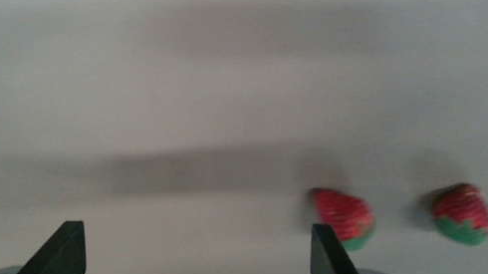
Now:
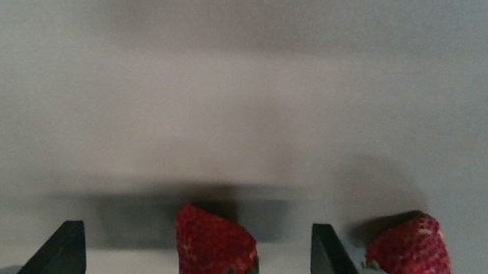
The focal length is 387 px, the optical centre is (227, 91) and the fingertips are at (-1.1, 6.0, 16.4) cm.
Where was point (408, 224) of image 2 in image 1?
[458, 191]
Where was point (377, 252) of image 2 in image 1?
[442, 209]
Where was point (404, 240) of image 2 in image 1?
[459, 199]
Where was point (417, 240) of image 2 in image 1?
[466, 199]
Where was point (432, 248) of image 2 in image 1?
[478, 202]
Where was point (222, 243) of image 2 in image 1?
[352, 208]
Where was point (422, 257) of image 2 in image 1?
[472, 208]
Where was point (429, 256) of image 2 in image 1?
[477, 207]
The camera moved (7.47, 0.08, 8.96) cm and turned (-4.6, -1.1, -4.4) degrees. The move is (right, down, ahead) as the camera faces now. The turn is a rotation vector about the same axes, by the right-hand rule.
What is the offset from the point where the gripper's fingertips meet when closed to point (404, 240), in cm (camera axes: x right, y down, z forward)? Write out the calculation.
Match in image 1: (459, 199)
Lens distortion: small
With the camera's turn undone = (459, 199) rotated by (4.6, 1.1, 4.4) degrees = (457, 185)
Shift in y = 185 - 240 = -55 px
Pixels from centre = 185 - 91 = 94 px
Depth = (focal length * move down - pixels from centre * move ahead) / shift = (387 * 0.08 - 94 * 8.96) / (-55) = (30.96 - 842.24) / (-55) = -811.28 / (-55) = 14.8 cm
Right of the camera = (x - centre x) * depth / focal length = (404 - 227) * 14.8 / 387 = 6.8 cm
Down from the camera = (y - centre y) * depth / focal length = (240 - 91) * 14.8 / 387 = 5.7 cm
Offset = (right, down, depth) - fingertips = (6.8, 5.7, 14.8) - (-1.1, 6.0, 16.4) = (7.9, -0.3, -1.6) cm
Is that point where the fingertips would close? no
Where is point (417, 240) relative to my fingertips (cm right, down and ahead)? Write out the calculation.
Match in image 1: (466, 199)
Lens distortion: small
With the camera's turn undone = (466, 199) rotated by (4.6, 1.1, 4.4) degrees = (463, 185)
Shift in y = 185 - 240 = -55 px
Pixels from centre = 185 - 91 = 94 px
Depth = (focal length * move down - pixels from centre * move ahead) / shift = (387 * 0.08 - 94 * 8.96) / (-55) = (30.96 - 842.24) / (-55) = -811.28 / (-55) = 14.8 cm
Right of the camera = (x - centre x) * depth / focal length = (417 - 227) * 14.8 / 387 = 7.3 cm
Down from the camera = (y - centre y) * depth / focal length = (240 - 91) * 14.8 / 387 = 5.7 cm
Offset = (right, down, depth) - fingertips = (7.3, 5.7, 14.8) - (-1.1, 6.0, 16.4) = (8.4, -0.3, -1.6) cm
Is that point where the fingertips would close? no
